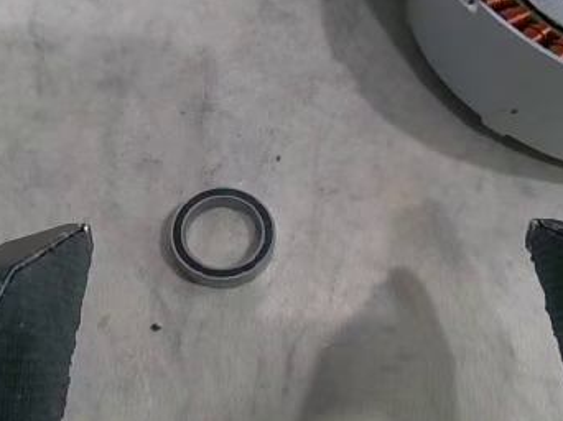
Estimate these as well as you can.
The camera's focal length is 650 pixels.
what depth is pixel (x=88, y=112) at About 5.6 inches.
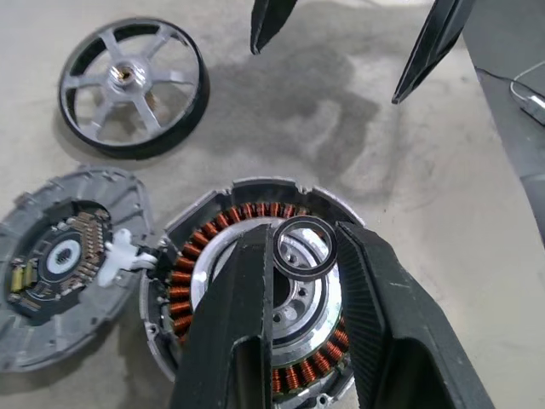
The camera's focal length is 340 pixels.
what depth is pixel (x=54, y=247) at About 6.0 inches.
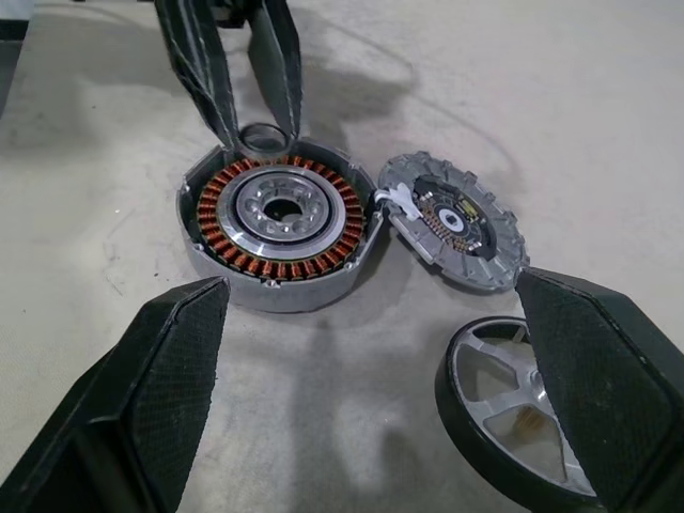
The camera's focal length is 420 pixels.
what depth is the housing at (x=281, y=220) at About 7.8 inches.
